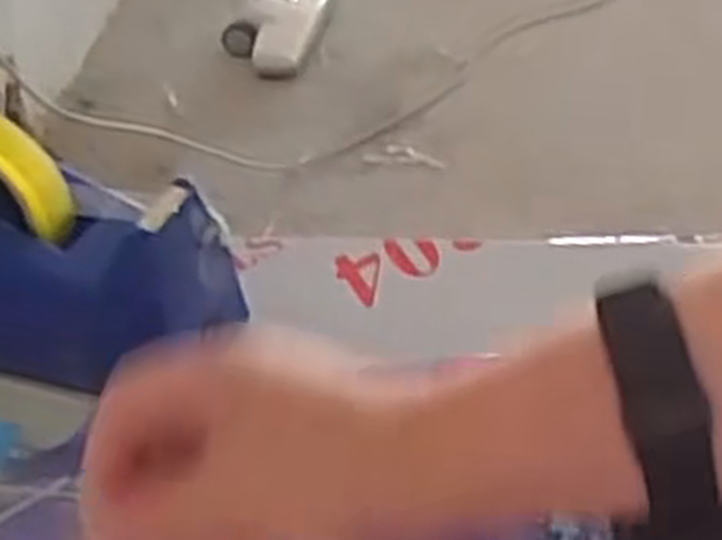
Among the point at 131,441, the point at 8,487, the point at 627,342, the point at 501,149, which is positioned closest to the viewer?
the point at 627,342

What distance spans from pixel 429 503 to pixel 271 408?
6.0 centimetres

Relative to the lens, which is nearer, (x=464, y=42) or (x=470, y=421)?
(x=470, y=421)

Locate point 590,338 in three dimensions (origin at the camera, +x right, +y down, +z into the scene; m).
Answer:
(0.072, 0.021, 0.379)

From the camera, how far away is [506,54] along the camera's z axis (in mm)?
1688

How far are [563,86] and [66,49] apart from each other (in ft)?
2.451

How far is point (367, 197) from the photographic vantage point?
57.89 inches

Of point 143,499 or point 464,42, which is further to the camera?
point 464,42

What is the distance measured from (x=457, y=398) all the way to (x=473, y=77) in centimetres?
129.3

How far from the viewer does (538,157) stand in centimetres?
152.2

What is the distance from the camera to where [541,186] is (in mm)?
1481

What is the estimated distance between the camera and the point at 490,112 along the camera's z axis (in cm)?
160.2

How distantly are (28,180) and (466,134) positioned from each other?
104.4cm

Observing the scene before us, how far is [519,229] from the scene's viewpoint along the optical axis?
1.444m

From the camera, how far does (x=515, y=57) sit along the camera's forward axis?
5.524ft

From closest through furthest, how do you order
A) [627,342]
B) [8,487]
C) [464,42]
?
1. [627,342]
2. [8,487]
3. [464,42]

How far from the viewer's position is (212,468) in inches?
16.08

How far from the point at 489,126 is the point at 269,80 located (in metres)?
0.304

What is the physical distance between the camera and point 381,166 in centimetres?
148.6

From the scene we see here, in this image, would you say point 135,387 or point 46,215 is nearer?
point 135,387

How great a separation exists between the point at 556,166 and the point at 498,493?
1.144 m

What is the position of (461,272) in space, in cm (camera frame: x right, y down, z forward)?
(5.3, 0.1, 64.4)

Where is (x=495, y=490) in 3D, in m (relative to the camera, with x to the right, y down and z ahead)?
(0.043, 0.070, 0.393)
